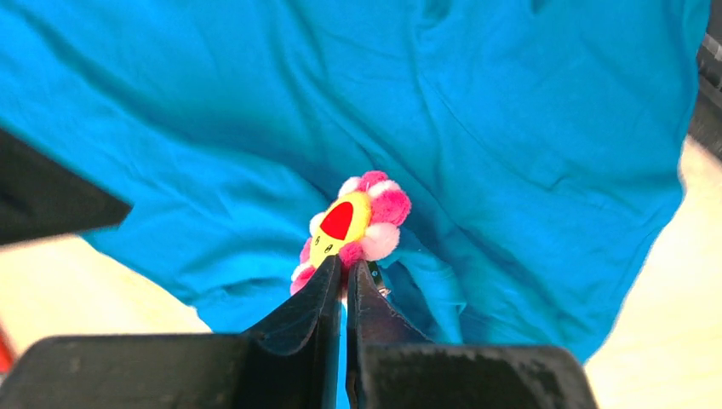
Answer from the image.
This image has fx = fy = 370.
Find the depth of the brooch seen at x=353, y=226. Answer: Maybe 5.7 inches.
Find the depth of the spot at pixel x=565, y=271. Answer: Maybe 9.4 inches.
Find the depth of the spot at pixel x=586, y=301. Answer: Maybe 9.6 inches.
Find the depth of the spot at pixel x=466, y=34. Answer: Maybe 8.1 inches.
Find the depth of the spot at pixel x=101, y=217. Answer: Maybe 6.4 inches.
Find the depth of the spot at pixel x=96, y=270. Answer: Maybe 13.9 inches.
